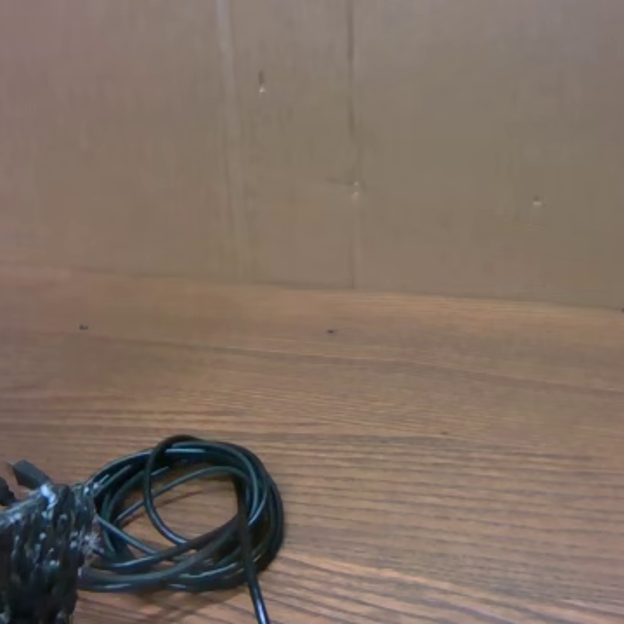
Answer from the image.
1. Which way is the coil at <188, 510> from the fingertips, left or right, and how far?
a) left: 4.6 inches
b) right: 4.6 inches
a) left: 4.6 inches
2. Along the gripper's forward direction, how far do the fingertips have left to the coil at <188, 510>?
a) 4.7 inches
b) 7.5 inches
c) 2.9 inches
b) 7.5 inches
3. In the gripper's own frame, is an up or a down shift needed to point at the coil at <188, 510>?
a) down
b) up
a) down
